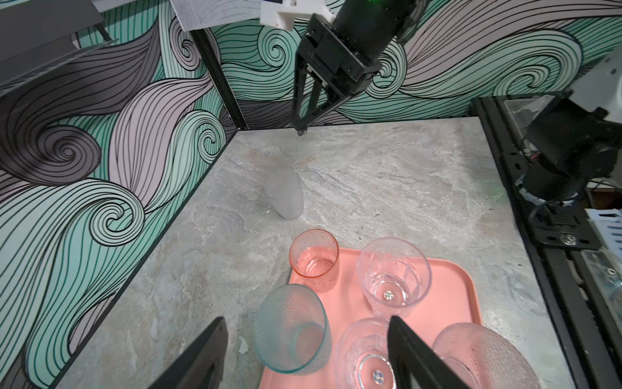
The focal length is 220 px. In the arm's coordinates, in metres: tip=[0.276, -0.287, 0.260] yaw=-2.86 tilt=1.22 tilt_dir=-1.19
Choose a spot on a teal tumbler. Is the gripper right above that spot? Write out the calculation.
Teal tumbler: pixel (292, 341)
Going straight down, the gripper lands at: (360, 380)
Offset right in the picture ≈ -0.055 m
Offset up in the picture ≈ 0.022 m
Picture right, in the arm's axes = (cos(yaw), sin(yaw)) = (cos(-2.86), sin(-2.86)) = (-0.961, -0.278)
Picture up, in the arm's axes = (-sin(yaw), cos(yaw)) = (0.278, -0.961)
Move = offset right × picture right + offset up × picture up = -0.055 × (-0.961, -0.278) + 0.022 × (0.278, -0.961) = (0.059, -0.006) m
New position = tip + move = (0.276, -0.287) + (0.059, -0.006) = (0.335, -0.293) m
Length of the move = √(0.059² + (-0.006)²) = 0.059 m
Lined up (within 0.02 m)? 0.059 ≥ 0.02, so no
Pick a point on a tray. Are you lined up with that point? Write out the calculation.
Tray: pixel (452, 293)
Going straight down, the gripper lands at: (360, 380)
Offset right in the picture ≈ 0.147 m
Offset up in the picture ≈ 0.090 m
Picture right, in the arm's axes = (cos(yaw), sin(yaw)) = (cos(-2.86), sin(-2.86)) = (-0.961, -0.278)
Picture up, in the arm's axes = (-sin(yaw), cos(yaw)) = (0.278, -0.961)
Move = offset right × picture right + offset up × picture up = 0.147 × (-0.961, -0.278) + 0.090 × (0.278, -0.961) = (-0.116, -0.127) m
New position = tip + move = (0.276, -0.287) + (-0.116, -0.127) = (0.160, -0.414) m
Length of the move = √((-0.116)² + (-0.127)²) = 0.172 m
Lined up (within 0.02 m)? 0.172 ≥ 0.02, so no
